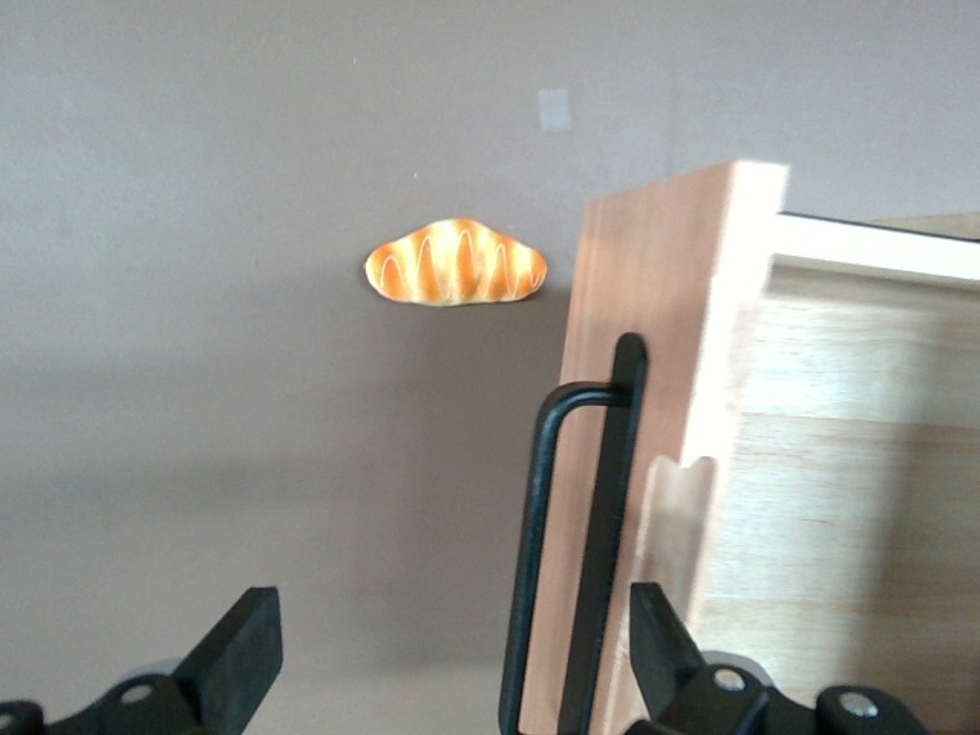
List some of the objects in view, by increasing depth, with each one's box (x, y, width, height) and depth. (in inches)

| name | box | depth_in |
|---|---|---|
| wooden drawer | [522, 162, 458, 573] | 12.2 |
| bread loaf | [364, 219, 183, 87] | 16.8 |

